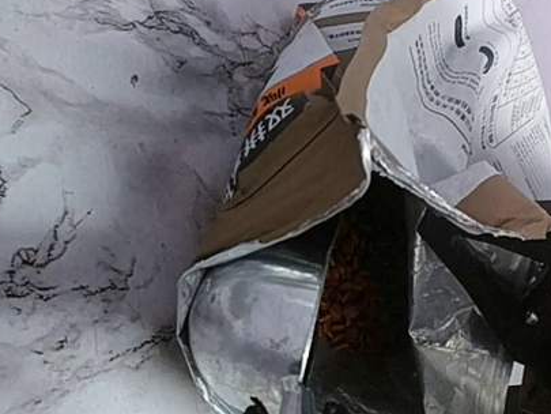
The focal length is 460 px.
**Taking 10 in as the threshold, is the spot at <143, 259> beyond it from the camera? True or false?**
False

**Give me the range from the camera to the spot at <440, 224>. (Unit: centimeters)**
The camera is 18.1 cm from the spot at <440, 224>.

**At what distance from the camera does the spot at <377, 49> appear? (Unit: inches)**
Close to 5.8 in.

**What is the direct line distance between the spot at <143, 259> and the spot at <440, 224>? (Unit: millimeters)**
Looks like 118 mm.

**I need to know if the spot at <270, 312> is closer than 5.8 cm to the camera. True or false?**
False

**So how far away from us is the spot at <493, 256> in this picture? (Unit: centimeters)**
About 18.4 cm from the camera.

